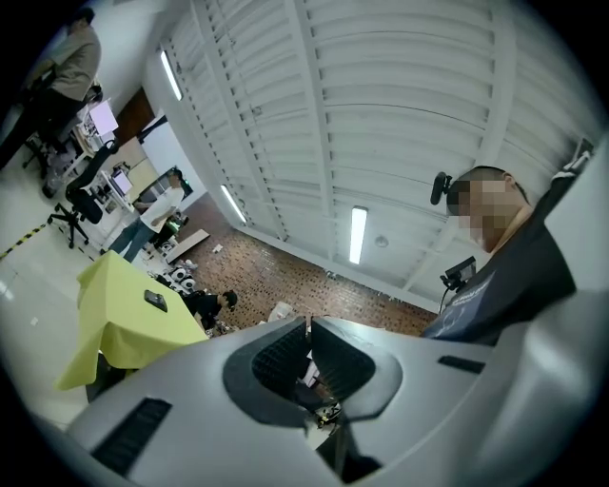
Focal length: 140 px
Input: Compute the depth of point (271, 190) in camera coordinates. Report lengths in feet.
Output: 9.5
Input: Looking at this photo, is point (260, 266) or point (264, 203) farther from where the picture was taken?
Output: point (260, 266)
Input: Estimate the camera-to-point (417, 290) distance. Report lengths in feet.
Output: 8.1
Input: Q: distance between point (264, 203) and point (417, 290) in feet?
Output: 12.3
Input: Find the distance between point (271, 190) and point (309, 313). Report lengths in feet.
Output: 8.6
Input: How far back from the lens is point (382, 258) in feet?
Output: 8.6
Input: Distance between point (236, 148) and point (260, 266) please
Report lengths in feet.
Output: 9.1
